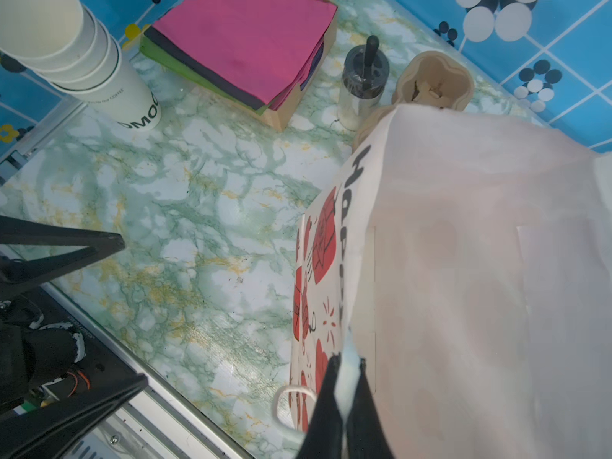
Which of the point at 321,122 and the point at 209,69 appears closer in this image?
the point at 209,69

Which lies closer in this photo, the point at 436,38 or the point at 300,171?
the point at 300,171

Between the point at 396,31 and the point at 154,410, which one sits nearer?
the point at 154,410

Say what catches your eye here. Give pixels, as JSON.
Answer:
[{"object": "bag", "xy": [489, 278]}]

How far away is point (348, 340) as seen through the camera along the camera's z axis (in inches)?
2.87

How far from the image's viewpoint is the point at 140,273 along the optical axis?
41.6 centimetres

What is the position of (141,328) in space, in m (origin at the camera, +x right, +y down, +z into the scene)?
(-0.230, 0.131, 0.405)

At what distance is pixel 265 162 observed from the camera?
0.43m

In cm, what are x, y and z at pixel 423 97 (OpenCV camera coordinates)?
(19.4, -20.5, 39.5)

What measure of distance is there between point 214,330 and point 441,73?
1.645ft

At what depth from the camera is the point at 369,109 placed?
37.3cm

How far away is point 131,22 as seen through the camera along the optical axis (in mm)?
499

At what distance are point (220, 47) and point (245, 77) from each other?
6.1 cm

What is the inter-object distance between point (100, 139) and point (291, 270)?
35.9cm

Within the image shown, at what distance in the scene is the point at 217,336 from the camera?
15.68 inches

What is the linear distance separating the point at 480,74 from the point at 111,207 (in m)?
0.67

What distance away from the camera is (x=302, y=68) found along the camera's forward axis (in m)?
0.41

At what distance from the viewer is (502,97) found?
1.425 ft
